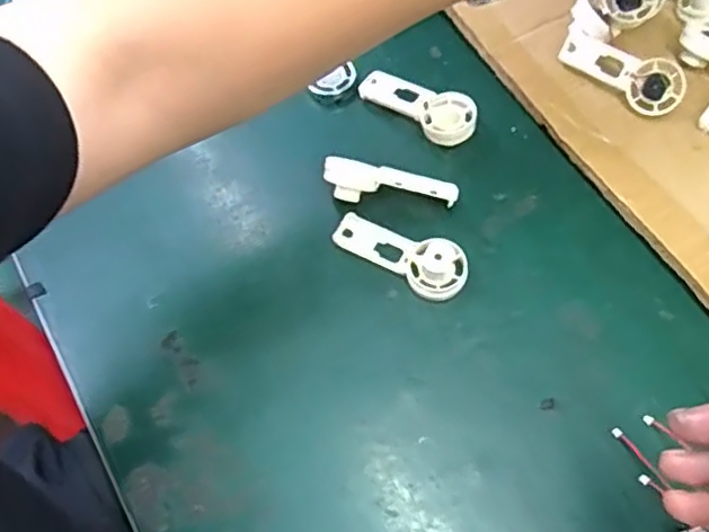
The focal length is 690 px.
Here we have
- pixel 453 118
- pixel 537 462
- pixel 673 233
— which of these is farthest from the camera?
pixel 453 118

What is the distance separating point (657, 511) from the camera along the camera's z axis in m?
0.390

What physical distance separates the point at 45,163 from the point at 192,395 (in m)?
0.192

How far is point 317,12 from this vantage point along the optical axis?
34.3 centimetres

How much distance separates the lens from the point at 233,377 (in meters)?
0.441

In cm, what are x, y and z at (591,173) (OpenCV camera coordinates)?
(17.0, -6.7, 48.8)

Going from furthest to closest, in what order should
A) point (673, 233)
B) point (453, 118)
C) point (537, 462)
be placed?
point (453, 118), point (673, 233), point (537, 462)

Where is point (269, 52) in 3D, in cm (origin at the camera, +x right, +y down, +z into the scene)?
(-4.2, -10.6, 34.5)

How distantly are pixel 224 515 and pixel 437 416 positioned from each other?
0.138 meters

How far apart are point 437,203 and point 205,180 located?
0.168 m

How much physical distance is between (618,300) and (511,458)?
131mm

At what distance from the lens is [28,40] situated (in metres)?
0.297

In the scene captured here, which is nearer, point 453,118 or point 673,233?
point 673,233

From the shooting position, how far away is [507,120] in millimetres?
520

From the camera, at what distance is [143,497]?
0.410 meters

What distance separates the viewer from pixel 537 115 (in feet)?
1.671

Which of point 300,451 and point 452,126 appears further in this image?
point 452,126

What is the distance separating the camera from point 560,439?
1.359 feet

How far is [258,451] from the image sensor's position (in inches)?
16.52

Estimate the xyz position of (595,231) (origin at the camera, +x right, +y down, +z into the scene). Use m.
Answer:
(0.169, -0.024, 0.475)

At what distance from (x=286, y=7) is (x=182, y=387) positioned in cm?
23.7

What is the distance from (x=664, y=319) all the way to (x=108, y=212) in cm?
38.1

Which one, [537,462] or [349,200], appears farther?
[349,200]
